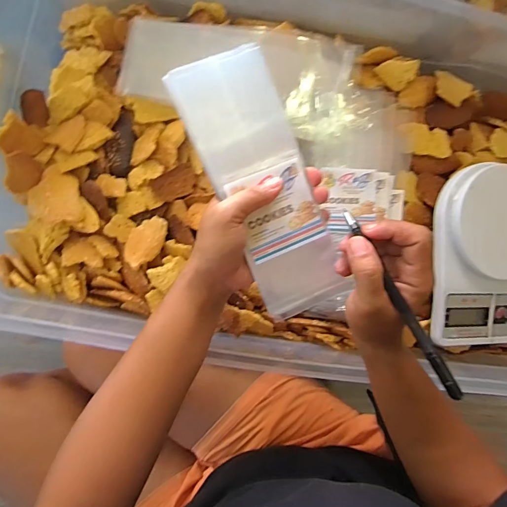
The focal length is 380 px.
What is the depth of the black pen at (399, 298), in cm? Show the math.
Edge pixels: (343, 212), (459, 399)
Real size across the line of sight ≈ 17.1 cm
Apparent size = √((459 - 343)² + (399 - 212)²) = 220 px
Depth = focal length · real size / apparent size = 380 · 17.1 / 220 = 29.5 cm
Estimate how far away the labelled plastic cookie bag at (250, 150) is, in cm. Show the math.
Edge pixels: (206, 57), (318, 303)
Real size across the line of sight ≈ 23.9 cm
Apparent size = √((318 - 206)² + (303 - 57)²) = 270 px
Depth = focal length · real size / apparent size = 380 · 23.9 / 270 = 33.6 cm
